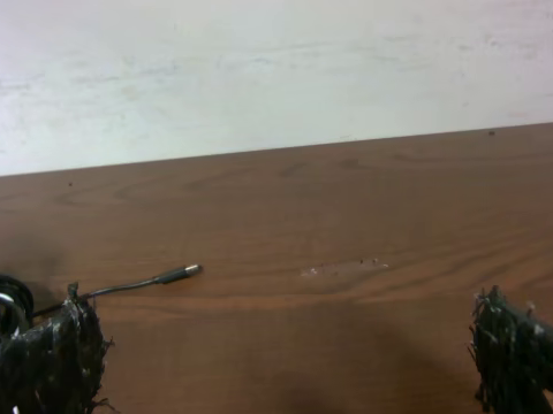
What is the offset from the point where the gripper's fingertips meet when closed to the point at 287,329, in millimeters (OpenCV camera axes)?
(8, 64, 206)

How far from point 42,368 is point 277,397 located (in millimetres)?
208

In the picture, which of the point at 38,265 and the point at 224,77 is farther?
the point at 224,77

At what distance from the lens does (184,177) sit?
56.4 centimetres

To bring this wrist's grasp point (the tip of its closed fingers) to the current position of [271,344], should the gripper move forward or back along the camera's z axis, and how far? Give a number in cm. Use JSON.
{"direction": "forward", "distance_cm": 19.5}

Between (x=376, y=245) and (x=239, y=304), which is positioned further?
(x=376, y=245)

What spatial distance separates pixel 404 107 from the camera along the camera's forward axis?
0.58 meters

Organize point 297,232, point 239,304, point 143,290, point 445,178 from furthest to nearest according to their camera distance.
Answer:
point 445,178 > point 297,232 > point 143,290 > point 239,304

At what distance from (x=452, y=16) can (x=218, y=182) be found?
1.315ft

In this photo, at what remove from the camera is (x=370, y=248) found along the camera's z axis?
371 millimetres

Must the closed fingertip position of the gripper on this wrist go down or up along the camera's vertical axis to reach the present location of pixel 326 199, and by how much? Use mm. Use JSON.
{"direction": "up", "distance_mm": 44}

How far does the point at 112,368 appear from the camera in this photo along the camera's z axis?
29.1 centimetres

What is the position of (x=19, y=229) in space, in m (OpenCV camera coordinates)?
(-0.341, 0.030, 0.496)

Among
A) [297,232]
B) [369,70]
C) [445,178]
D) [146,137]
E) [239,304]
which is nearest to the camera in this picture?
[239,304]

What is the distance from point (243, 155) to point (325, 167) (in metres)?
0.15

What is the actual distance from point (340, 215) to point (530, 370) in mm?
358

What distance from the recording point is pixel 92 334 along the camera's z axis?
0.10 metres

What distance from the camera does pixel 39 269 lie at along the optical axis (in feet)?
1.36

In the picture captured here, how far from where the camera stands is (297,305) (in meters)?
0.32

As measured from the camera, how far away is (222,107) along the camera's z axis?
0.57 meters

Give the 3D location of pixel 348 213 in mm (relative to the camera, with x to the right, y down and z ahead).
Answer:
(83, 7, 430)

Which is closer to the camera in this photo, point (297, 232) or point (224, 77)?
point (297, 232)

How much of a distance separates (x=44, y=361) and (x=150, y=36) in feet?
1.76

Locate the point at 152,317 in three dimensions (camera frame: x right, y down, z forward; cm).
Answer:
(-10.9, 9.8, 33.1)

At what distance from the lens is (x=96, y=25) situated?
515mm

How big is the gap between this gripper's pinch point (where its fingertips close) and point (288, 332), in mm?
213

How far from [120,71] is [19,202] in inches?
9.85
